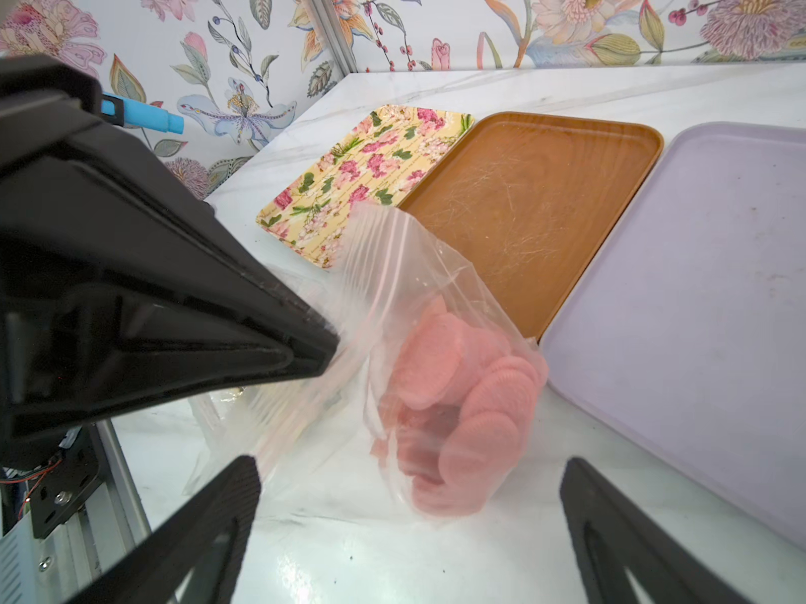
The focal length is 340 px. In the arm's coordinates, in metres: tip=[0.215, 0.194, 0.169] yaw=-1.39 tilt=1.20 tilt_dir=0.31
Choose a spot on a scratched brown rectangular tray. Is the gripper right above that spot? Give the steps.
Scratched brown rectangular tray: at (523, 198)
Going straight down, the gripper lands at: (492, 550)
Error right in the picture ≈ 0.079 m
Error up in the picture ≈ 0.291 m
Picture right, in the arm's axes = (cos(yaw), sin(yaw)) = (cos(-1.39), sin(-1.39)) = (0.180, -0.984)
Picture up, in the arm's axes = (-sin(yaw), cos(yaw)) = (0.984, 0.180)
Move = error right * picture right + error up * picture up = 0.079 * (0.180, -0.984) + 0.291 * (0.984, 0.180) = (0.301, -0.025) m
New position = tip + move = (0.215, 0.194) + (0.301, -0.025) = (0.516, 0.169) m
Distance to move = sqrt(0.301^2 + (-0.025)^2) = 0.302 m
Lined up (within 0.02 m)? 0.302 >= 0.02, so no
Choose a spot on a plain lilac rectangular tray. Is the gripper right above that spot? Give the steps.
Plain lilac rectangular tray: at (725, 338)
Going straight down, the gripper lands at: (492, 550)
Error right in the picture ≈ 0.173 m
Error up in the picture ≈ 0.105 m
Picture right, in the arm's axes = (cos(yaw), sin(yaw)) = (cos(-1.39), sin(-1.39)) = (0.180, -0.984)
Picture up, in the arm's axes = (-sin(yaw), cos(yaw)) = (0.984, 0.180)
Move = error right * picture right + error up * picture up = 0.173 * (0.180, -0.984) + 0.105 * (0.984, 0.180) = (0.134, -0.151) m
New position = tip + move = (0.215, 0.194) + (0.134, -0.151) = (0.349, 0.043) m
Distance to move = sqrt(0.134^2 + (-0.151)^2) = 0.202 m
Lined up (within 0.02 m)? 0.202 >= 0.02, so no
